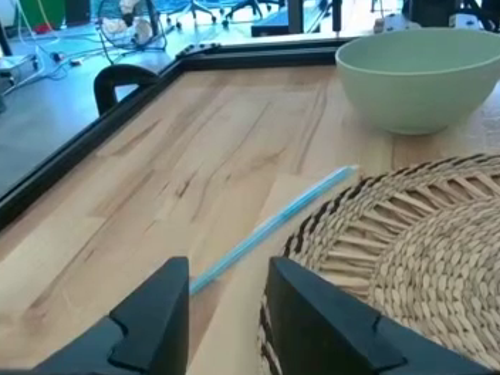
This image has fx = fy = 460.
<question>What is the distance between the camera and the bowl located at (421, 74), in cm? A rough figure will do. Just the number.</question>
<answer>38</answer>
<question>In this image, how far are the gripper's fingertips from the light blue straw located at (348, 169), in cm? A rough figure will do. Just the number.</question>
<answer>33</answer>
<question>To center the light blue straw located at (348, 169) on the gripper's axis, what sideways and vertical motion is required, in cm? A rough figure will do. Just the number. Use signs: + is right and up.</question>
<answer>+13, -6</answer>
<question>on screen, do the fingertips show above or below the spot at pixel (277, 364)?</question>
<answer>above</answer>
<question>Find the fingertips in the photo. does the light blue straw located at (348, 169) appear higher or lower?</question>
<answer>higher</answer>
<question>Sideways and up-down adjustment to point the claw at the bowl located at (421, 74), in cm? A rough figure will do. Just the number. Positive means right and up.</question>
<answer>+18, +2</answer>
